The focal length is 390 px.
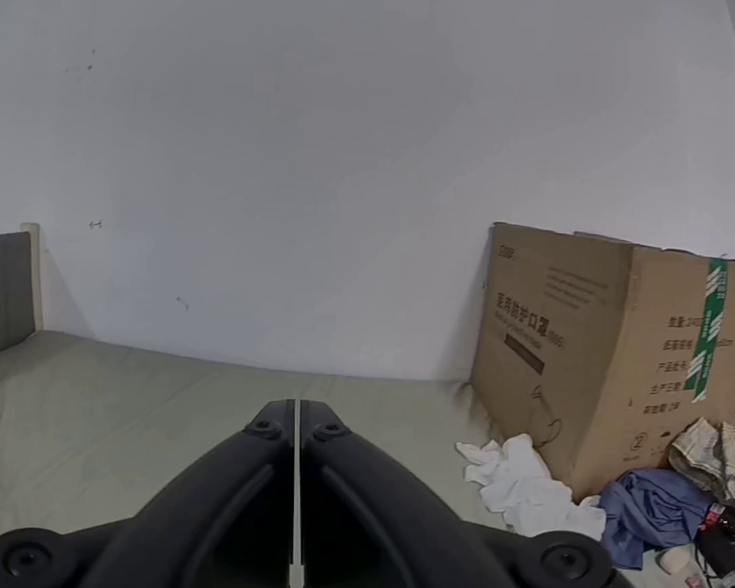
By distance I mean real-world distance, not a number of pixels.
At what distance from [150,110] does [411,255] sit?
92.5 cm

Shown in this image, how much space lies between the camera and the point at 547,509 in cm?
57.2

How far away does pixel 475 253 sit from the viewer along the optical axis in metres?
1.14

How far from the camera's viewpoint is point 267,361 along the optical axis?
1162 millimetres

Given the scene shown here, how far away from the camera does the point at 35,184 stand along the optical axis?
3.158ft

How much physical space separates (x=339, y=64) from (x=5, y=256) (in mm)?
1216

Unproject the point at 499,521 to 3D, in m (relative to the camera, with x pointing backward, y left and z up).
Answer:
(-0.599, -0.248, -0.405)

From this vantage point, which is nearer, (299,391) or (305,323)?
(299,391)

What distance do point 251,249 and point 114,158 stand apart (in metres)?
0.55

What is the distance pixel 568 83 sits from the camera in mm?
1036

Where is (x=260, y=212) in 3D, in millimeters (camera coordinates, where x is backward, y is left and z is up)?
(-1063, 307, 235)

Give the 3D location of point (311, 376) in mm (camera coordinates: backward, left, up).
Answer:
(-1121, 158, -247)

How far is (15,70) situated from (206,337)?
4.207 feet

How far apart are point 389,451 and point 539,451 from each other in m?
0.32

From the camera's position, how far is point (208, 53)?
3.077 ft

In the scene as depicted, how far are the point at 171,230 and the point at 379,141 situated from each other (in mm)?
679

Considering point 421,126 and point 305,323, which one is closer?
point 421,126

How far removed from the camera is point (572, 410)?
0.66 metres

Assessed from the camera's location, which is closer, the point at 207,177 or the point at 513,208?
the point at 207,177

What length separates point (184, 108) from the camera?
0.97m

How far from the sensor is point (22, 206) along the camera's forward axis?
3.191 feet
